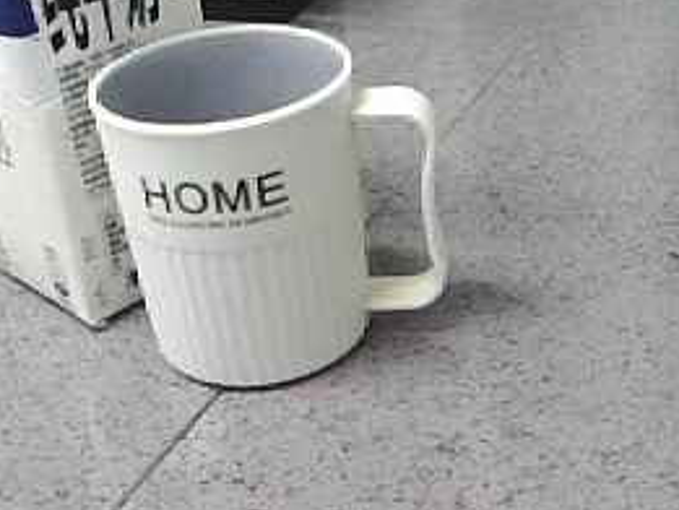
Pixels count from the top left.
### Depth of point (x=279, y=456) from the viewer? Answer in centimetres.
~39.5 centimetres

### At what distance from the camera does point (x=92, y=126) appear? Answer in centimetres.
~44.1 centimetres

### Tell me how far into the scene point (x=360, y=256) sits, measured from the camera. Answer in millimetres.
~429 millimetres

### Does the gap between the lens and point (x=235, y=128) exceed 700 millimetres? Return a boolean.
false

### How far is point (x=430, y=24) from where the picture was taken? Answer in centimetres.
~70.1 centimetres

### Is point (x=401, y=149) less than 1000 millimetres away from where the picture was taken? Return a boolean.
true

